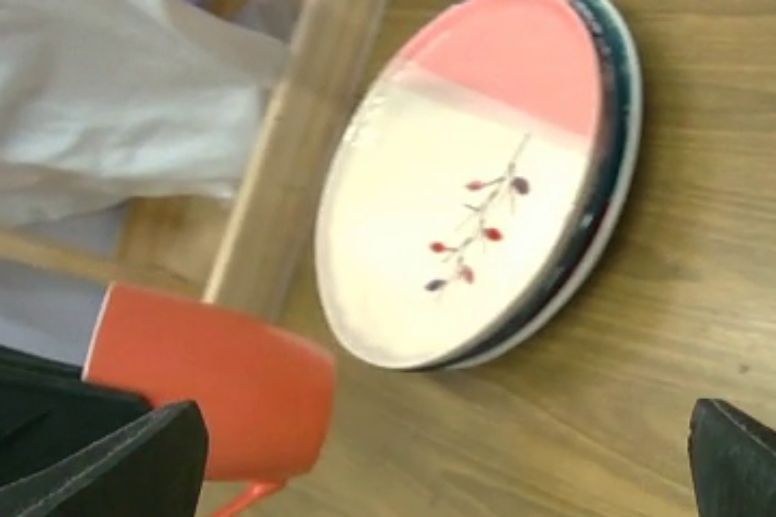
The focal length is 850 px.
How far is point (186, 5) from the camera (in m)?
0.504
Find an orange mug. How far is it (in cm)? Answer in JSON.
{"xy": [259, 380], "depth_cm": 36.8}
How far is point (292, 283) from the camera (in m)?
0.616
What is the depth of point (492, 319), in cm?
38.0
